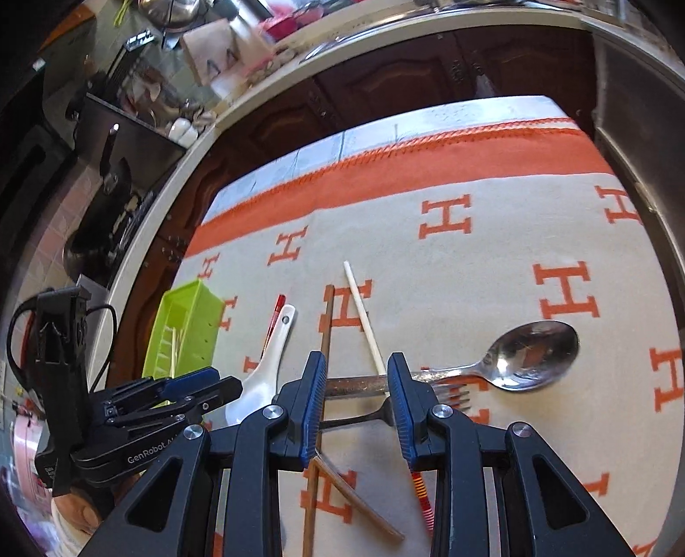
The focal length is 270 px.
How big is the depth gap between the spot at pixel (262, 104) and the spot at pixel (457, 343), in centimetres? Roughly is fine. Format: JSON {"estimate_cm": 46}
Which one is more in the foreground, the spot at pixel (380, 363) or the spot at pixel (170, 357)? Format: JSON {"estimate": "spot at pixel (380, 363)"}
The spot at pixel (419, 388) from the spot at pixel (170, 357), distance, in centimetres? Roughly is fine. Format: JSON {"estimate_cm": 37}
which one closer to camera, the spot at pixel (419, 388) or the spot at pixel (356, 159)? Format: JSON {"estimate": "spot at pixel (419, 388)"}
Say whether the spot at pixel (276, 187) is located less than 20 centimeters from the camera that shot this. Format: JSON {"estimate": false}
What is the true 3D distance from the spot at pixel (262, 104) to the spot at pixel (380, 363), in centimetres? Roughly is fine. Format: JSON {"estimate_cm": 76}
